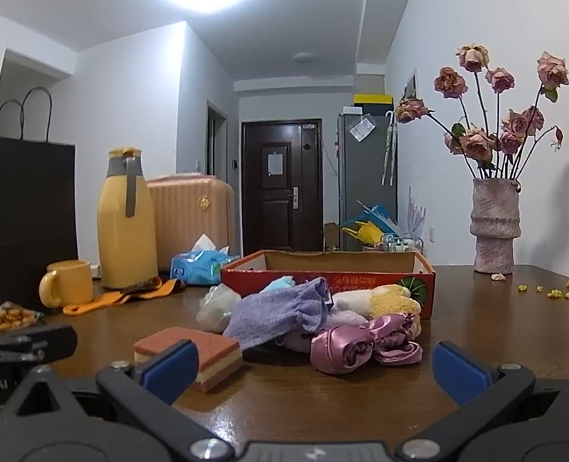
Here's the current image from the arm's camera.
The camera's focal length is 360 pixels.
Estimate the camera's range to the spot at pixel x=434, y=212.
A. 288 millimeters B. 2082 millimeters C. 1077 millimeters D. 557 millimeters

B

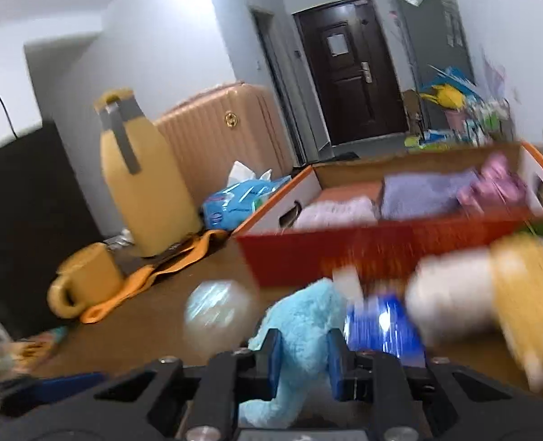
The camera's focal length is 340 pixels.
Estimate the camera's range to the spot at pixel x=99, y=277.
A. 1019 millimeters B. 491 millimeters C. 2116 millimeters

B

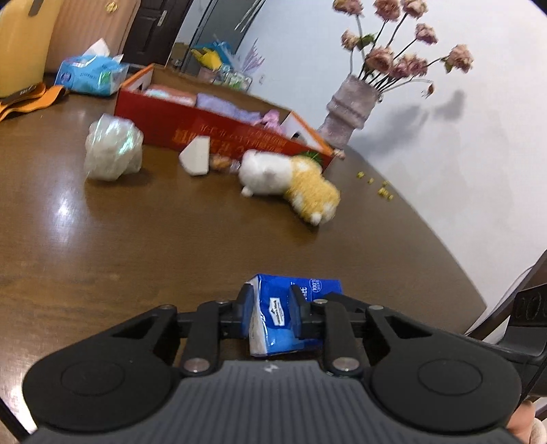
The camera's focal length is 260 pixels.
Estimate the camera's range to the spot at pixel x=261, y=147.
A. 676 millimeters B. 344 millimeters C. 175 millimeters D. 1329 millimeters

B

